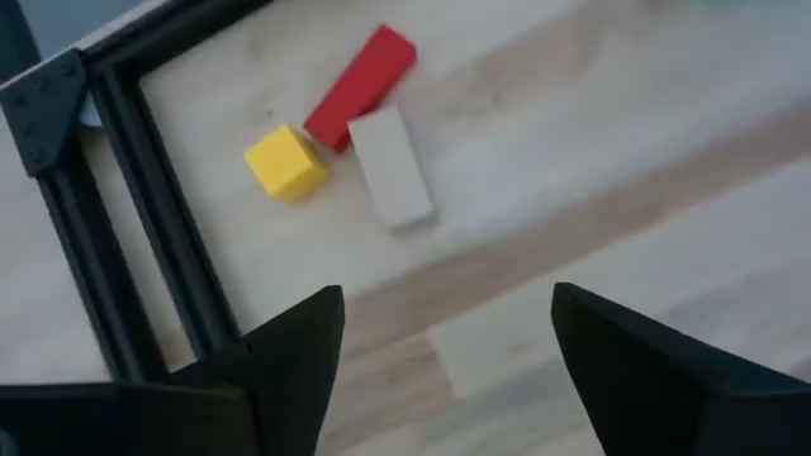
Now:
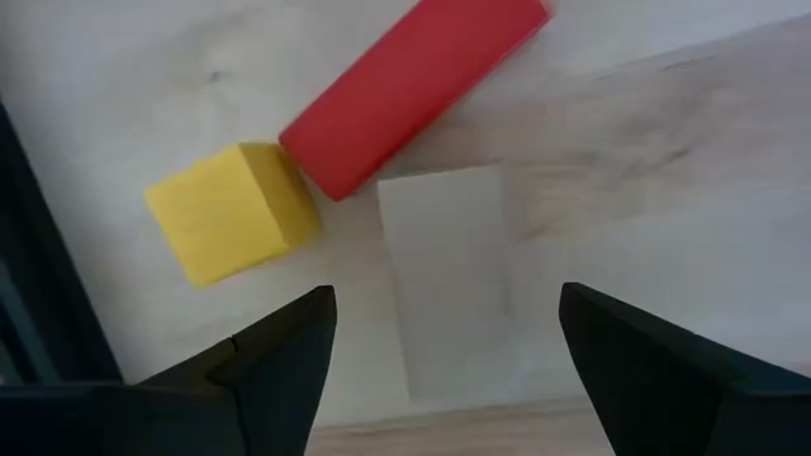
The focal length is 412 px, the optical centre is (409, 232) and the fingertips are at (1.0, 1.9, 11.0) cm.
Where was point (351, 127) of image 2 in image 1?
[337, 111]
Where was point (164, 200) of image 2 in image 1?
[253, 156]
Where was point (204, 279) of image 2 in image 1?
[273, 190]
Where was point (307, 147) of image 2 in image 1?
[317, 126]
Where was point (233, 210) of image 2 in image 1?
[287, 154]
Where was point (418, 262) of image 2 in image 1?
[375, 162]
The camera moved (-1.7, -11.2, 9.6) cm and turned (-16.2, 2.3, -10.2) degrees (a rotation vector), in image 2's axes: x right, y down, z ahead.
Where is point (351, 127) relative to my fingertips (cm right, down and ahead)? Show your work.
Same point in image 1: (337, 111)
Lens distortion: small
With the camera's turn undone = (337, 111) rotated by (16.2, -2.3, 10.2) degrees = (346, -47)
Parallax in y = -47 - 127 = -174 px
Pixels from centre = -47 - 232 = -279 px
Depth = (focal length × move down - pixels from centre × move ahead) / parallax = (412 × (-11.2) - (-279) × 9.6) / (-174) = (-4614.4 - (-2678.4)) / (-174) = -1936 / (-174) = 11.1 cm
Right of the camera = (x - centre x) × depth / focal length = (351 - 409) × 11.1 / 412 = -1.6 cm
Down from the camera = (y - centre y) × depth / focal length = (127 - 232) × 11.1 / 412 = -2.8 cm
From the fingertips = (right, down, depth) - fingertips = (-1.6, -2.8, 11.1) - (1.0, 1.9, 11.0) = (-2.6, -4.7, 0.1) cm
Would closing now pinch that exact spot? no
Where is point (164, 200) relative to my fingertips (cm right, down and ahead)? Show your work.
Same point in image 1: (253, 156)
Lens distortion: small
With the camera's turn undone = (253, 156) rotated by (16.2, -2.3, 10.2) degrees = (244, -10)
Parallax in y = -10 - 200 = -210 px
Pixels from centre = -10 - 232 = -242 px
Depth = (focal length × move down - pixels from centre × move ahead) / parallax = (412 × (-11.2) - (-242) × 9.6) / (-210) = (-4614.4 - (-2323.2)) / (-210) = -2291.2 / (-210) = 10.9 cm
Right of the camera = (x - centre x) × depth / focal length = (164 - 409) × 10.9 / 412 = -6.5 cm
Down from the camera = (y - centre y) × depth / focal length = (200 - 232) × 10.9 / 412 = -0.8 cm
From the fingertips = (right, down, depth) - fingertips = (-6.5, -0.8, 10.9) - (1.0, 1.9, 11.0) = (-7.5, -2.7, -0.1) cm
Would closing now pinch that exact spot? no
